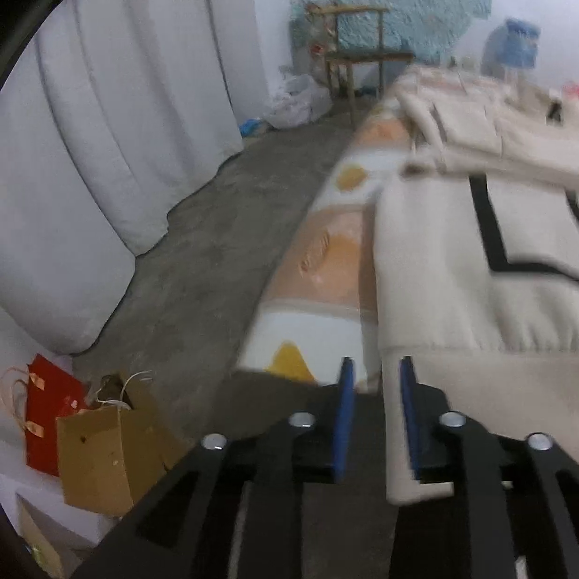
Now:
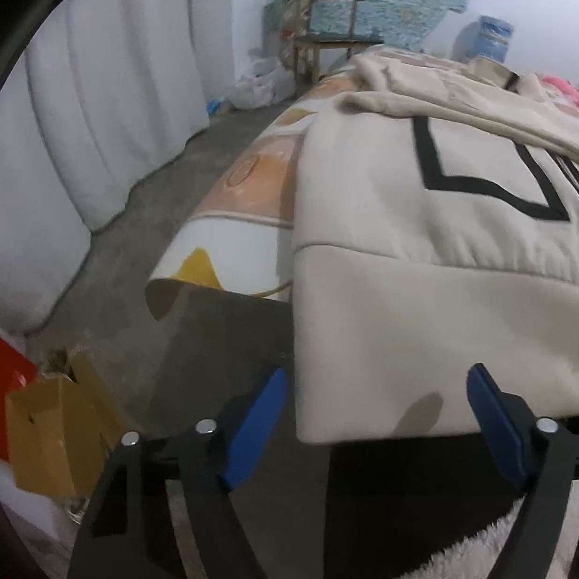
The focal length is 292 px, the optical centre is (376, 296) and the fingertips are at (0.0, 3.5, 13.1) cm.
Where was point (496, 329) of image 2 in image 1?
[550, 402]
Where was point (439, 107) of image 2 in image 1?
[493, 162]
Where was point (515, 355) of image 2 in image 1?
[564, 421]
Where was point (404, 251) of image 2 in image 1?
[477, 344]
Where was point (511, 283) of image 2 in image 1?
[564, 362]
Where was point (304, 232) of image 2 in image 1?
[391, 334]
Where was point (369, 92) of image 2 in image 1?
[426, 150]
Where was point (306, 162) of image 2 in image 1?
[382, 251]
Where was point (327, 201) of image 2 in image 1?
[408, 302]
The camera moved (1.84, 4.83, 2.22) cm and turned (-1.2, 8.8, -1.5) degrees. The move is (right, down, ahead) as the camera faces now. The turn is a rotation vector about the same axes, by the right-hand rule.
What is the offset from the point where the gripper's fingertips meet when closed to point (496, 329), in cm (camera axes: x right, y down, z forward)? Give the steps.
Match in image 1: (550, 402)
Lens distortion: too large to triangulate
Estimated depth ~ 13.8 cm
Right of the camera ~ 6.1 cm
Down from the camera ~ 1.7 cm
Offset = (right, down, depth) - fingertips = (6.1, 1.7, 13.8) - (0.0, 3.5, 13.1) = (6.1, -1.8, 0.7) cm
Would closing now pinch that exact spot? no
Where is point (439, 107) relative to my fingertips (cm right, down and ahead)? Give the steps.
Match in image 1: (493, 162)
Lens distortion: too large to triangulate
Estimated depth ~ 23.4 cm
Right of the camera ~ 6.1 cm
Down from the camera ~ -18.3 cm
Offset = (right, down, depth) - fingertips = (6.1, -18.3, 23.4) - (0.0, 3.5, 13.1) = (6.1, -21.8, 10.3) cm
Would closing now pinch that exact spot? no
